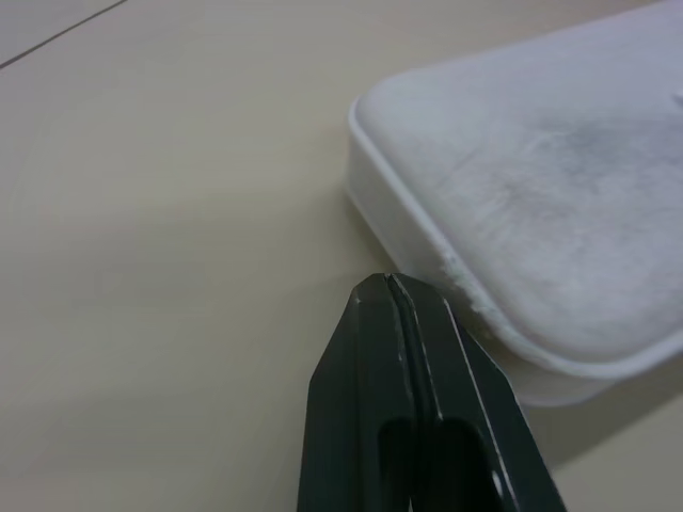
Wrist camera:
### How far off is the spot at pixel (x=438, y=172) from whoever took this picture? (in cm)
8.9 centimeters

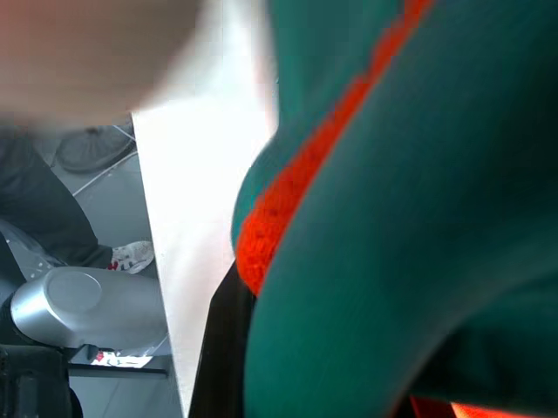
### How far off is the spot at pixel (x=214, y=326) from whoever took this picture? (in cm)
6.5 centimeters

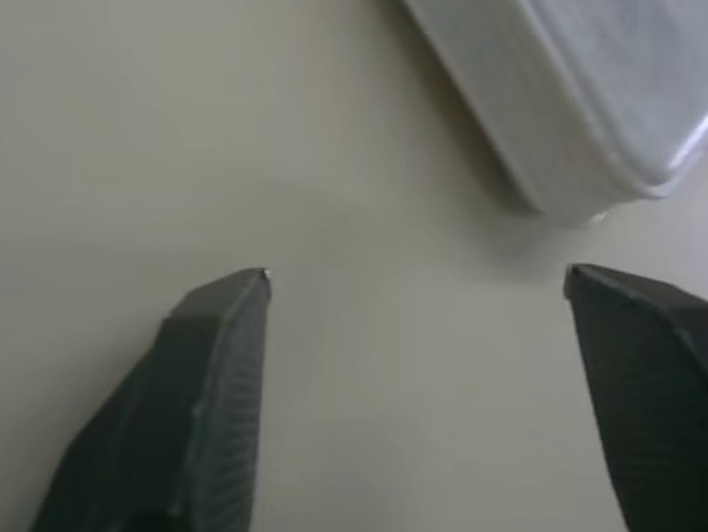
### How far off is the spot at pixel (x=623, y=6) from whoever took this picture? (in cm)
17.2 centimeters

